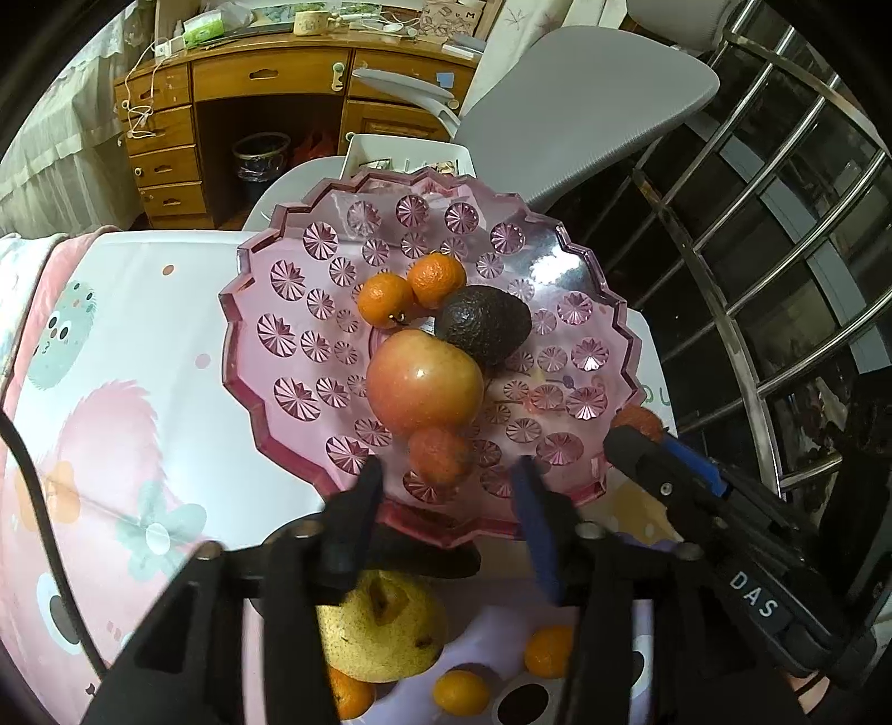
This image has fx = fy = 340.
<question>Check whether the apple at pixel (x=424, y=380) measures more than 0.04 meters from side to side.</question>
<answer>yes</answer>
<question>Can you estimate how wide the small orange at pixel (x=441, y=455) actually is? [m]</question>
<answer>0.032 meters wide.</answer>
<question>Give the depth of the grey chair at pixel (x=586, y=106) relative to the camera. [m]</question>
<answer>0.303 meters or so.</answer>
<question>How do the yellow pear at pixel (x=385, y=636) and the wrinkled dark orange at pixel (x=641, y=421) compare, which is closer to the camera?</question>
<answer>The yellow pear is nearer the lens.</answer>
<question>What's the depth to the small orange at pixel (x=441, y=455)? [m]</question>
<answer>Approximately 0.164 meters.</answer>
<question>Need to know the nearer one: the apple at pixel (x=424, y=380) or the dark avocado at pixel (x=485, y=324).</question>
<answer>Should be the apple.</answer>
